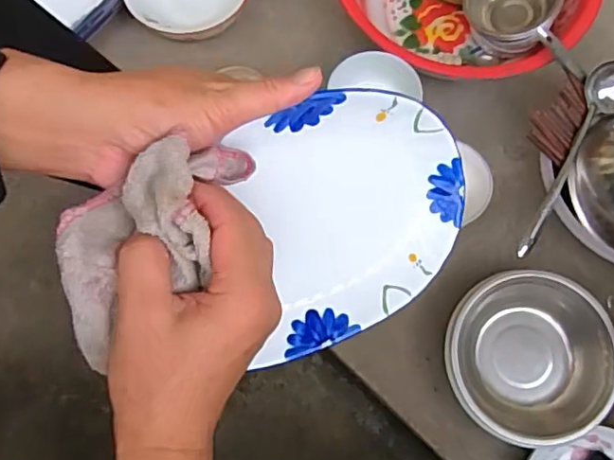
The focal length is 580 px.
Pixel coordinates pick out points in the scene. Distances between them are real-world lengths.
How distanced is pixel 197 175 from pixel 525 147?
0.611m

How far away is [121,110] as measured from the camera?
0.319m

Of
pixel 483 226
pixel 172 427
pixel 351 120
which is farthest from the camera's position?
pixel 483 226

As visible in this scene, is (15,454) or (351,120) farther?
(15,454)

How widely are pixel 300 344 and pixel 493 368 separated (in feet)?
1.219

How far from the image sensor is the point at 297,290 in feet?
1.439

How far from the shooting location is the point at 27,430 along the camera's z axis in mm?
821

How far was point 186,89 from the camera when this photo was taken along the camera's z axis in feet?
1.088

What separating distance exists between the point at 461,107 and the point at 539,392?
40.9 cm

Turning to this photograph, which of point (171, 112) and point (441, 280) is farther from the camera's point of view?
point (441, 280)

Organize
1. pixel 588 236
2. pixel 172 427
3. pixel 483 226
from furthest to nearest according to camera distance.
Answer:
pixel 483 226 → pixel 588 236 → pixel 172 427

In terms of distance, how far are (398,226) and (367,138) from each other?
78mm

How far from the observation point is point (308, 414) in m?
0.804

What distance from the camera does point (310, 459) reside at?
78.7 centimetres

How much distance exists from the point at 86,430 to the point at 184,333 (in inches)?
24.37

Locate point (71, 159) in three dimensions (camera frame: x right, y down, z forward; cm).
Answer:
(-12.7, -3.9, 33.0)

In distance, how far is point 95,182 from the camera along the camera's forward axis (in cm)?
34.2

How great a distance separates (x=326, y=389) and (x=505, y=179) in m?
0.387

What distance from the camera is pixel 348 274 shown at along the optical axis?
18.07 inches

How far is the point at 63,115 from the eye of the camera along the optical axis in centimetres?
31.7

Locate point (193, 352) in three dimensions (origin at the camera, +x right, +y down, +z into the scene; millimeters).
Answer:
(-53, 59, 290)

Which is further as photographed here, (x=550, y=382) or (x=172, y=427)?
(x=550, y=382)

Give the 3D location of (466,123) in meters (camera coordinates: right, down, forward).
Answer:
(0.237, -0.157, 0.839)
